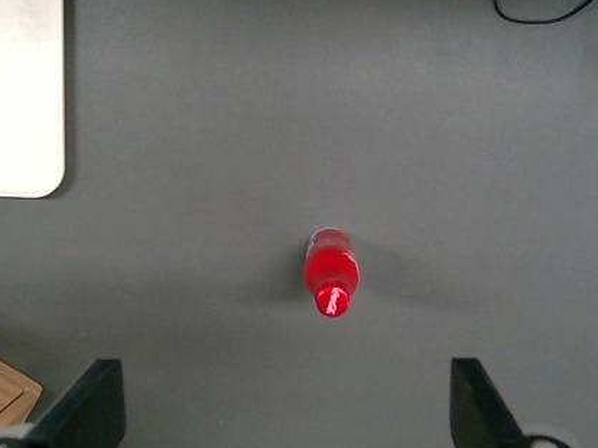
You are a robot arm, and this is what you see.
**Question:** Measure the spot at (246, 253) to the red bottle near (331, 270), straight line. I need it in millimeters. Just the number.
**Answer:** 177

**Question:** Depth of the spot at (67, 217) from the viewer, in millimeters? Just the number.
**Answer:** 642

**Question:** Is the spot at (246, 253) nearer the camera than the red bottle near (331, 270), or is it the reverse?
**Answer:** red bottle near (331, 270)

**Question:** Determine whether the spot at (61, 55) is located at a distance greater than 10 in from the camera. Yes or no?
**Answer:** yes

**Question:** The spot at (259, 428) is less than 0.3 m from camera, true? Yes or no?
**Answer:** no

